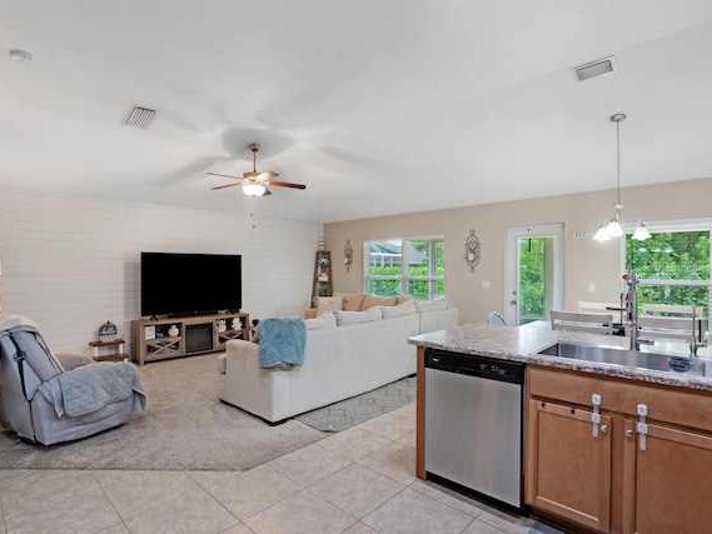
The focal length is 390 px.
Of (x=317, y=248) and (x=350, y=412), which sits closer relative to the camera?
(x=350, y=412)

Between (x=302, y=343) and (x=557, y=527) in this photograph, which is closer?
(x=557, y=527)

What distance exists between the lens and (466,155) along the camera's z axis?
15.2ft

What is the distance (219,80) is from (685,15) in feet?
9.74

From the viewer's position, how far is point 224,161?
4.88m

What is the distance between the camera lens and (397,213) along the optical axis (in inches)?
287

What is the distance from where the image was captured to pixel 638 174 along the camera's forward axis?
15.0 feet

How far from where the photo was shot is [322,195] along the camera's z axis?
6.70 m

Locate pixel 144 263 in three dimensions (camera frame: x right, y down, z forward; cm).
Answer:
(-312, -6, 579)

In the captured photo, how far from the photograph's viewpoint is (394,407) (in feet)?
12.8

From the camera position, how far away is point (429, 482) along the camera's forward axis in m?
2.56

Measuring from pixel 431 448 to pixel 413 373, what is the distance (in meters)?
2.56

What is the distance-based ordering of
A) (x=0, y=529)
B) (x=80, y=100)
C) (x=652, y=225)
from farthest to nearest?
1. (x=652, y=225)
2. (x=80, y=100)
3. (x=0, y=529)

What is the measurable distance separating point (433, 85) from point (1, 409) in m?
4.35

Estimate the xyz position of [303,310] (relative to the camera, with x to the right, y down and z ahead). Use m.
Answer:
(-1.11, 0.92, 8.29)

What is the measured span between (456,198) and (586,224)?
1.82m

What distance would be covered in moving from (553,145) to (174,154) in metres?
4.25

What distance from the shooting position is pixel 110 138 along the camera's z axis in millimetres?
4104

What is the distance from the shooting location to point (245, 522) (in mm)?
2146

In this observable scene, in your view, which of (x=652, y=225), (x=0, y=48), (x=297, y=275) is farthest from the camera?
(x=297, y=275)

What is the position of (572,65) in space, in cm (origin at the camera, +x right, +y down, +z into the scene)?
(150, -140, 274)

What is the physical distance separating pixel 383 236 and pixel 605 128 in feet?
14.3

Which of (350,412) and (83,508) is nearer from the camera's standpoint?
(83,508)
